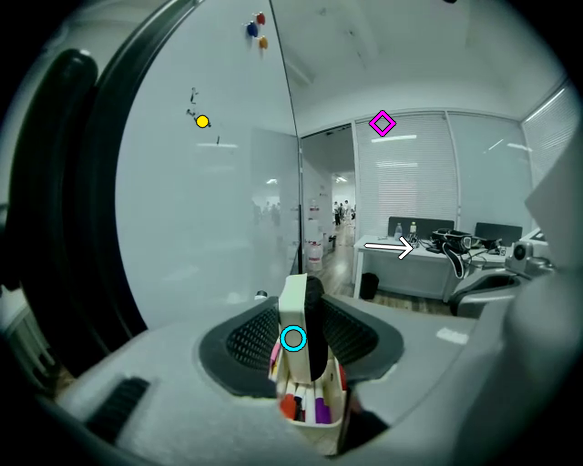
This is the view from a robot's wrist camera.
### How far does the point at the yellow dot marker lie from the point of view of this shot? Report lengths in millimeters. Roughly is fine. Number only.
71

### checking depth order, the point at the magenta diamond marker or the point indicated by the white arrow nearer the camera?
point indicated by the white arrow

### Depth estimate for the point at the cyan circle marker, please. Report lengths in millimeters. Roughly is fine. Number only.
71

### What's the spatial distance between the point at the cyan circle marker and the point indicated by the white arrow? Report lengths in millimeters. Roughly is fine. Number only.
1379

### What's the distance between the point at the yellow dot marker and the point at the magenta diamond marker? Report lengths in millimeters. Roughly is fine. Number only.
2195

